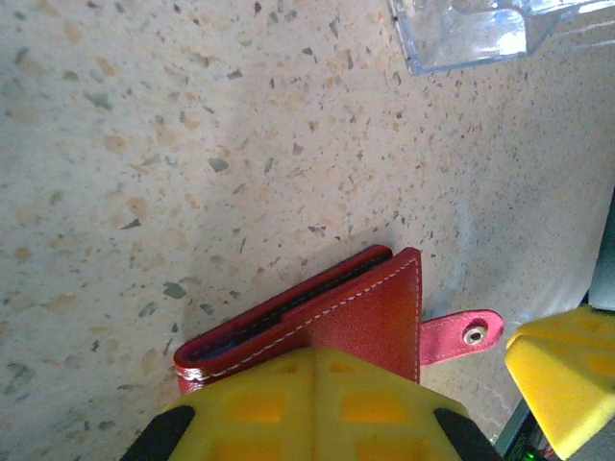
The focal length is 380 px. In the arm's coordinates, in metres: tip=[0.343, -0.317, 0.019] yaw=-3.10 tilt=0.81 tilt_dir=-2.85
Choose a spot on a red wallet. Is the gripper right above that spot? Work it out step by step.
Red wallet: pixel (357, 307)
Going straight down, the gripper lands at: (283, 349)
Offset right in the image: about 0.016 m
Offset up in the image: about 0.011 m
Image right, in the arm's axes = (cos(yaw), sin(yaw)) = (cos(-3.10), sin(-3.10)) = (-0.999, -0.042)
Image up, in the arm's axes = (-sin(yaw), cos(yaw)) = (0.042, -0.999)
Move = offset right * image right + offset up * image up = 0.016 * (-0.999, -0.042) + 0.011 * (0.042, -0.999) = (-0.016, -0.012) m
Target = tip + move = (0.343, -0.317) + (-0.016, -0.012) = (0.327, -0.329) m
Length of the move = sqrt((-0.016)^2 + (-0.012)^2) = 0.02000 m
Lined up (within 0.02 m)? 0.02000 >= 0.02, so no
